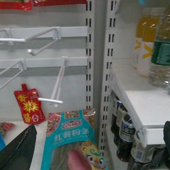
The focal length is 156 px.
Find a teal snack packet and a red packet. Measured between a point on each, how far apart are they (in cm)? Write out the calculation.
Teal snack packet: pixel (69, 155), depth ≈ 45.5 cm
Red packet: pixel (29, 106), depth ≈ 62.0 cm
Difference across the image ≈ 22.2 cm
Depth difference = 62.0 - 45.5 = 16.5 cm
Total distance = sqrt(difference across the image^2 + depth difference^2) = sqrt(22.2^2 + 16.5^2) = 27.7 cm
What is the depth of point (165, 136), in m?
0.098
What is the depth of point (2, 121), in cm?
66.6
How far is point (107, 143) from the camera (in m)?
0.661
